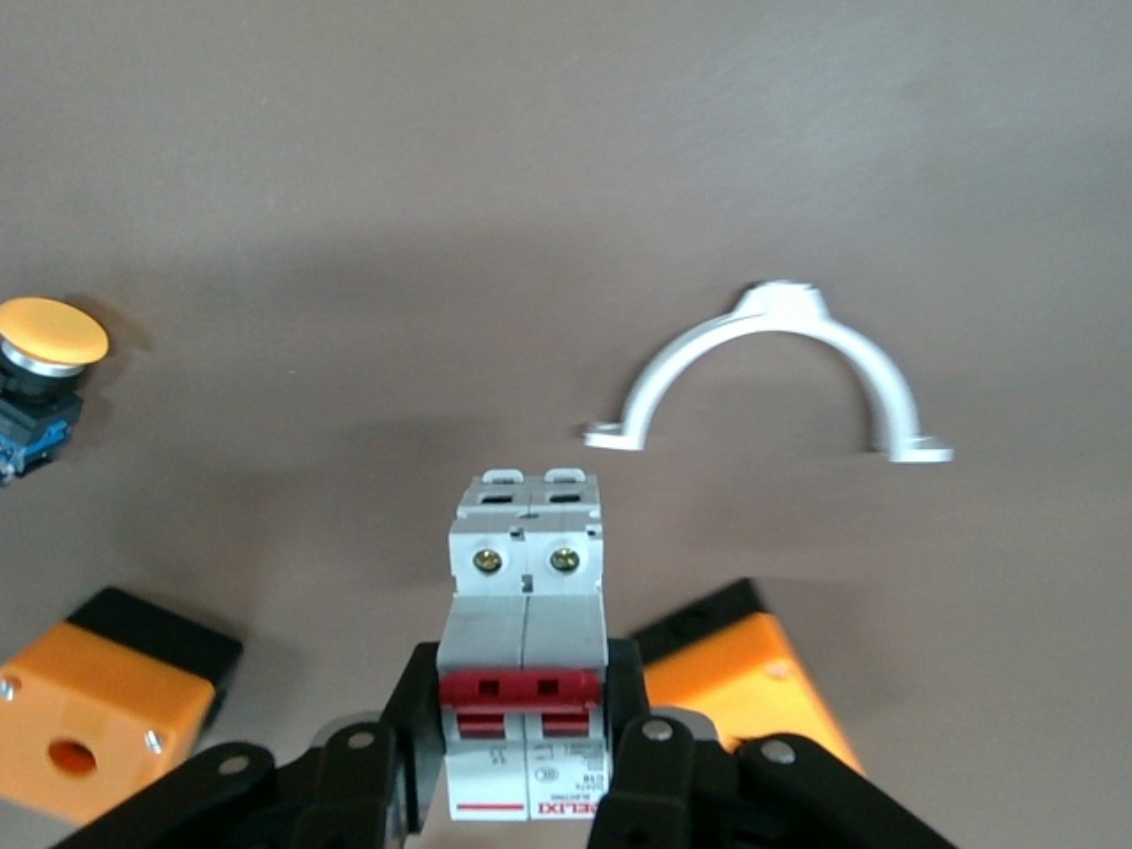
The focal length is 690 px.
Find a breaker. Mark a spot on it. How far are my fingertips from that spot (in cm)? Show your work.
Where the fingertips would meet: at (525, 676), depth ≈ 16.4 cm
Breaker: at (524, 650), depth ≈ 14.7 cm
Forward = object depth − fingertip depth = 14.7 − 16.4 = -1.7 cm
Right of the fingertips ≈ 0.1 cm
Down from the fingertips ≈ -1.2 cm
Distance = √(forward² + right² + down²) = √((-1.7)² + 0.1² + (-1.2)²) = 2.1 cm
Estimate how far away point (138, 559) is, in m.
0.340
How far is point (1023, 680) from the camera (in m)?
0.347
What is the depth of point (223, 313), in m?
0.298
